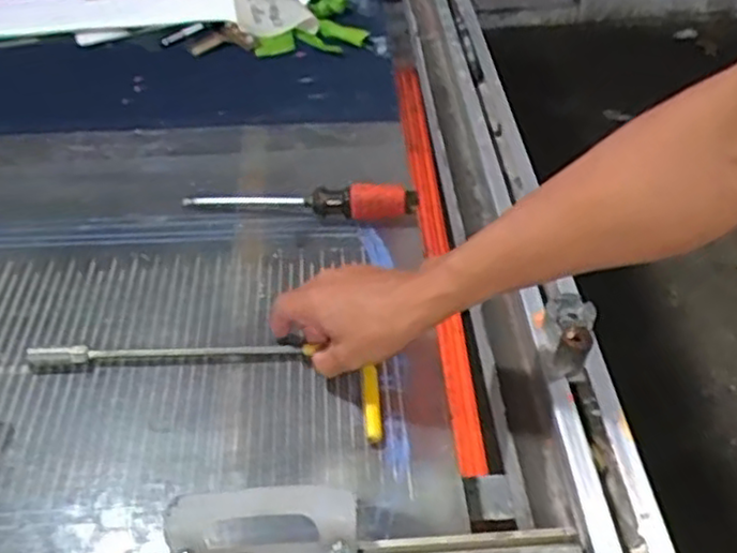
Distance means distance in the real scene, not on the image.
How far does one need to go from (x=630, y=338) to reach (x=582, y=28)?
1329 mm

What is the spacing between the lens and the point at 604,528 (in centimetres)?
49.7

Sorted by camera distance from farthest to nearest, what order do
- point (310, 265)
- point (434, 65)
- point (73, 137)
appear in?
point (434, 65) > point (73, 137) > point (310, 265)

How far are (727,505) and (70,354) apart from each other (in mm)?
1239

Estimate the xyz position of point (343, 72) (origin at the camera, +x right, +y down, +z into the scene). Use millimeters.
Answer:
(-30, -246, 907)

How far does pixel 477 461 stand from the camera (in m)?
0.865

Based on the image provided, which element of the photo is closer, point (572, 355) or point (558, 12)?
point (572, 355)

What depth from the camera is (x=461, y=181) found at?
0.782 meters

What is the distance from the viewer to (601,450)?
546 mm

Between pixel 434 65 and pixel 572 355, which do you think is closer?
pixel 572 355

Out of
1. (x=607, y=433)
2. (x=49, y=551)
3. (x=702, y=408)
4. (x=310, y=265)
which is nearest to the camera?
(x=49, y=551)

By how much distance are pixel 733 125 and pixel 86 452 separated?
18.58 inches

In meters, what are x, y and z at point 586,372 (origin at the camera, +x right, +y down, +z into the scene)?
(0.165, 0.073, 0.569)

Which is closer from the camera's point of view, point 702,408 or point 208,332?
point 208,332

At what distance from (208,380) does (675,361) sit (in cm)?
121.8

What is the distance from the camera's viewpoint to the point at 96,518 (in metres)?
0.512

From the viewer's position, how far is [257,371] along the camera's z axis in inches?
23.61

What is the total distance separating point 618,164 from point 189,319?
36.9 centimetres

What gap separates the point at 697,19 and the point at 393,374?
2364mm

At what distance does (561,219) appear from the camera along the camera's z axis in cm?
47.0

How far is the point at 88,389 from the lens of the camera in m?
0.580

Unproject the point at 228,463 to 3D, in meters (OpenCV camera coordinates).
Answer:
(-0.102, 0.136, 0.548)

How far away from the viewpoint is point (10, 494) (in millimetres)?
520
